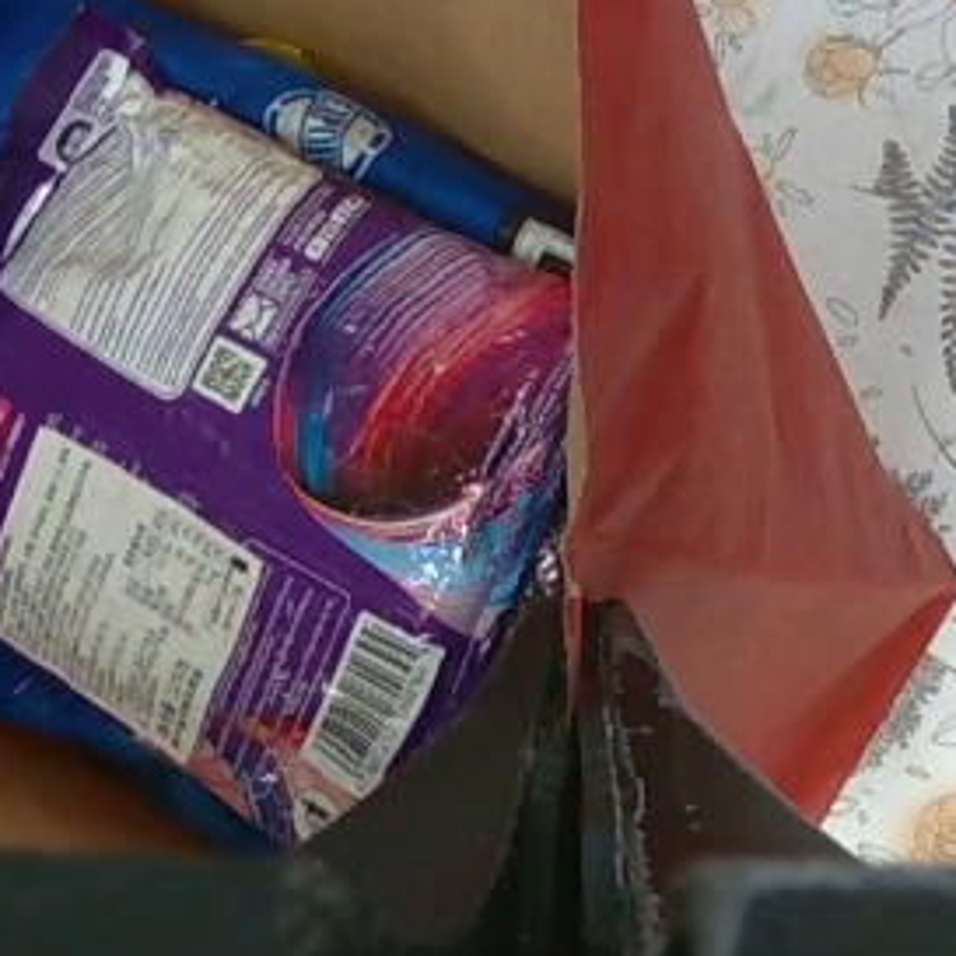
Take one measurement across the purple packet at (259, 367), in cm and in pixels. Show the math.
True size: about 12.1 cm
Endpoints: (74, 691), (362, 190)
Apparent size = sqrt((362 - 74)^2 + (691 - 190)^2) = 578 px
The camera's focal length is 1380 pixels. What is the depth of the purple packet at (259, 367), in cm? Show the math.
Distance from the camera = focal length * true size / apparent size = 1380 * 12.1 / 578 = 28.9 cm
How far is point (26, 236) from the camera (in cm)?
28.6
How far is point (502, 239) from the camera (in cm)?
27.7
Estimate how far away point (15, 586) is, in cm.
28.5
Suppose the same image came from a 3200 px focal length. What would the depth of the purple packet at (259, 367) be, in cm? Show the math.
Distance from the camera = focal length * true size / apparent size = 3200 * 12.1 / 578 = 67.0 cm
